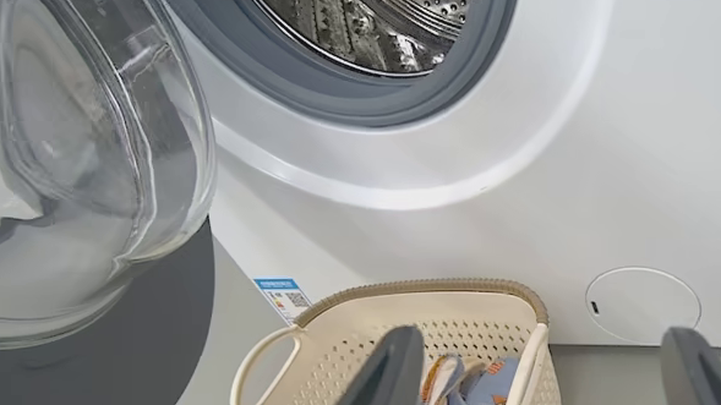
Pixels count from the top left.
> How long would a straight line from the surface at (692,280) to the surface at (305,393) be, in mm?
about 395 mm
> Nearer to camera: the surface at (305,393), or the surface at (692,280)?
the surface at (692,280)
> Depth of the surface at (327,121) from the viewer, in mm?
about 587 mm
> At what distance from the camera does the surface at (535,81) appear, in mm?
about 448 mm
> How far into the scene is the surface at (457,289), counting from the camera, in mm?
about 594 mm
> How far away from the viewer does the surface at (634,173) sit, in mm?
about 436 mm
